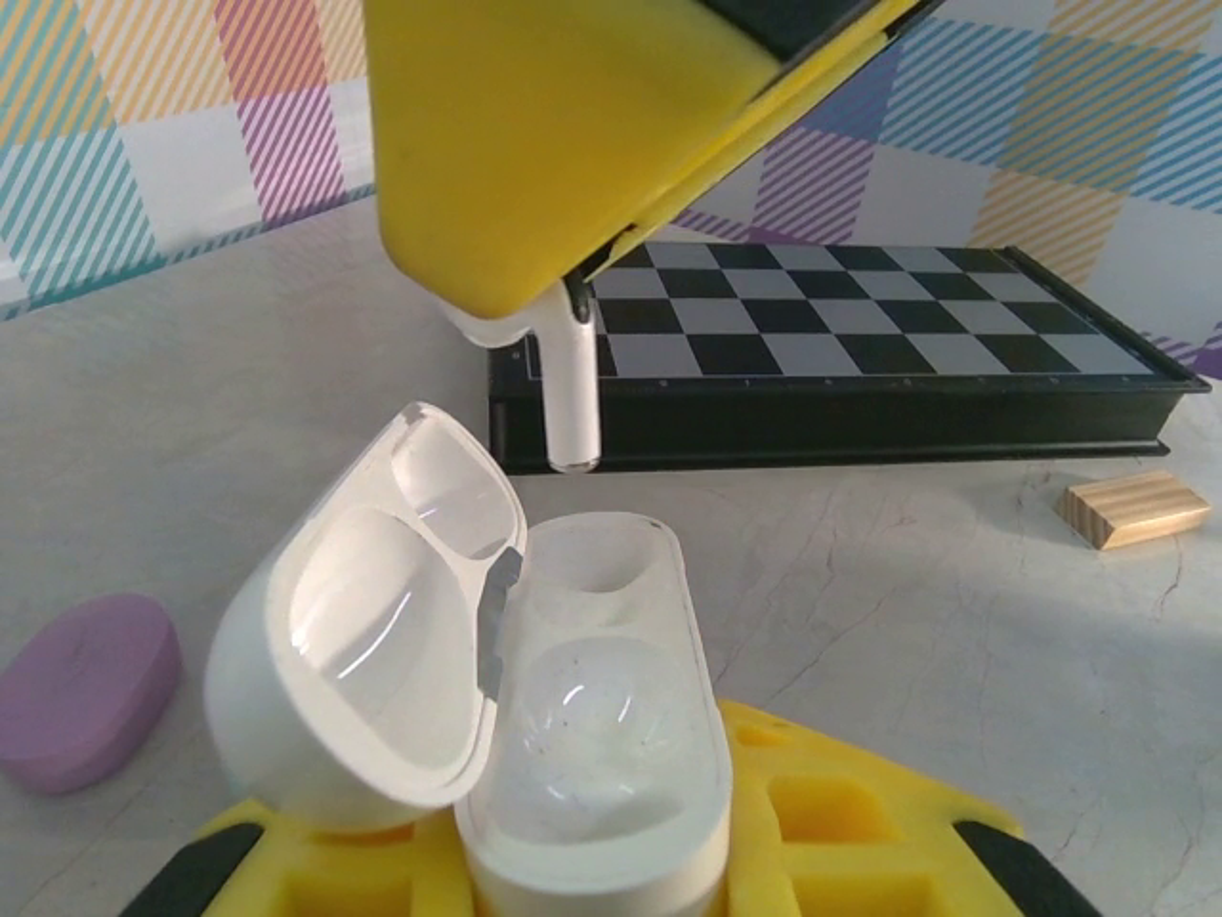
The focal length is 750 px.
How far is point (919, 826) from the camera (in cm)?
6.1
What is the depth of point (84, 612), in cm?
23.7
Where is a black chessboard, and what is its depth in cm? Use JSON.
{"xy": [860, 373], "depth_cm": 36.0}
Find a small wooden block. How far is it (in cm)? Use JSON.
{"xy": [1138, 511], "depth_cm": 33.4}
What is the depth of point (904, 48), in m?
0.541
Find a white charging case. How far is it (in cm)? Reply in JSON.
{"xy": [596, 738], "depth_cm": 6.4}
